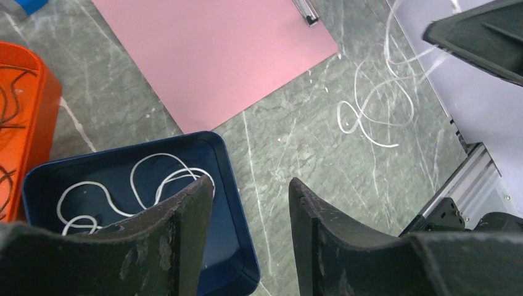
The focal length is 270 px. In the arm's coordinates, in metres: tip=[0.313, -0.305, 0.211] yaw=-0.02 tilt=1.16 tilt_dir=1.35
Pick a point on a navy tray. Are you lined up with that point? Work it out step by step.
Navy tray: pixel (229, 274)
Going straight down, the gripper lands at: (189, 196)
Offset right in the picture ≈ 0.055 m
Offset up in the picture ≈ -0.094 m
Picture right, in the arm's axes = (cos(yaw), sin(yaw)) = (cos(-0.02), sin(-0.02)) = (1.000, -0.020)
Picture up, in the arm's axes = (-sin(yaw), cos(yaw)) = (0.020, 1.000)
Move = offset right * picture right + offset up * picture up = 0.055 * (1.000, -0.020) + (-0.094) * (0.020, 1.000) = (0.053, -0.095) m
Target = tip + move = (0.313, -0.305) + (0.053, -0.095) = (0.366, -0.400) m
Distance to move = sqrt(0.053^2 + (-0.095)^2) = 0.109 m
Lined up (within 0.02 m)? 0.109 >= 0.02, so no
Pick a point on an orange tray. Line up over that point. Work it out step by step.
Orange tray: pixel (24, 146)
Going straight down, the gripper lands at: (189, 196)
Offset right in the picture ≈ -0.151 m
Offset up in the picture ≈ 0.034 m
Picture right, in the arm's axes = (cos(yaw), sin(yaw)) = (cos(-0.02), sin(-0.02)) = (1.000, -0.020)
Picture up, in the arm's axes = (-sin(yaw), cos(yaw)) = (0.020, 1.000)
Move = offset right * picture right + offset up * picture up = -0.151 * (1.000, -0.020) + 0.034 * (0.020, 1.000) = (-0.150, 0.037) m
Target = tip + move = (0.313, -0.305) + (-0.150, 0.037) = (0.163, -0.268) m
Distance to move = sqrt((-0.150)^2 + 0.037^2) = 0.154 m
Already lined up (within 0.02 m)? 0.154 >= 0.02, so no
